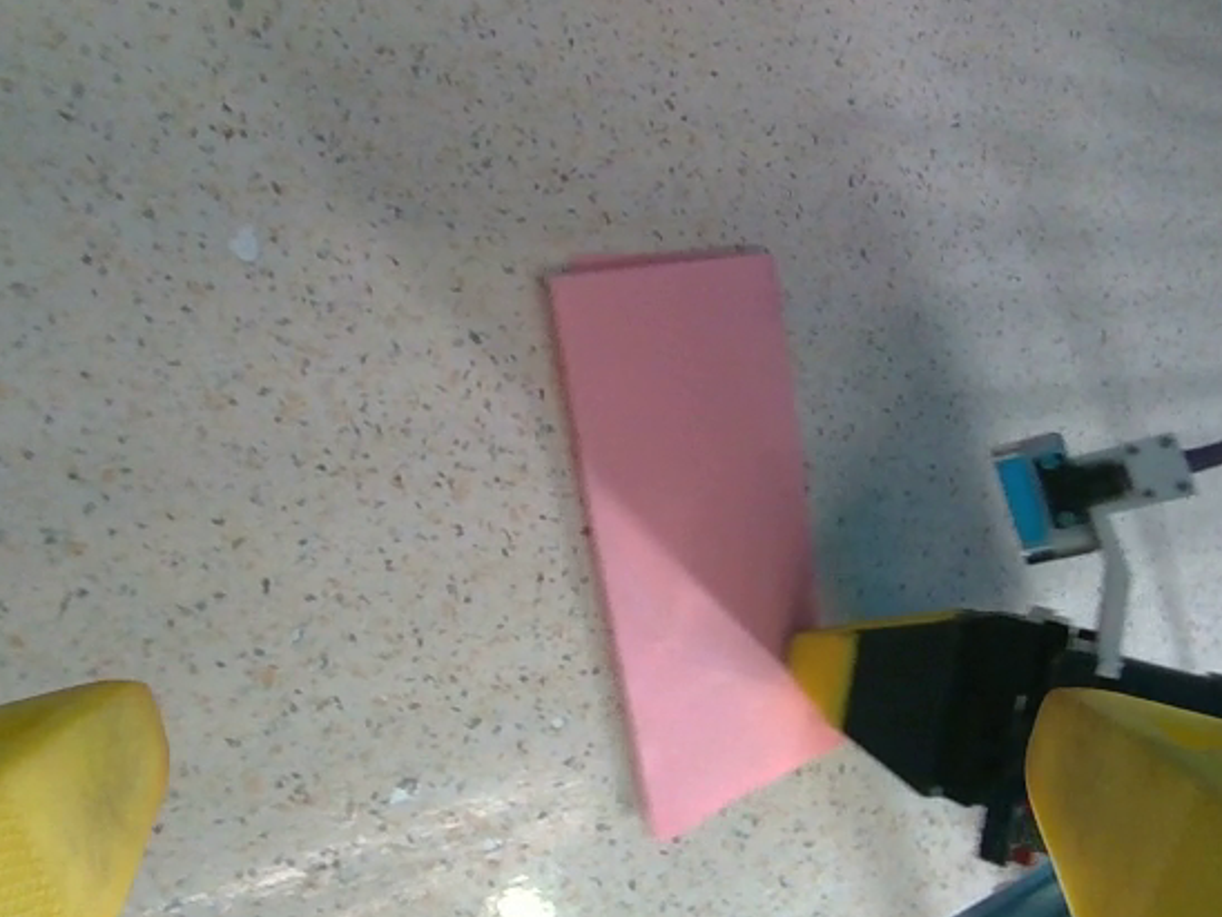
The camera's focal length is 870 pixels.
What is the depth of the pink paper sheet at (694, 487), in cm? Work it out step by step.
True span ≈ 19.9 cm
Edge pixels: (660, 260), (742, 794)
Apparent span = sqrt((742 - 660)^2 + (794 - 260)^2) = 540 px
Depth = focal length * true span / apparent span = 870 * 19.9 / 540 = 32.1 cm
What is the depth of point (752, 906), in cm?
31.7
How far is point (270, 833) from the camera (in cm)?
23.5
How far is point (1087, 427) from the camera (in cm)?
45.7
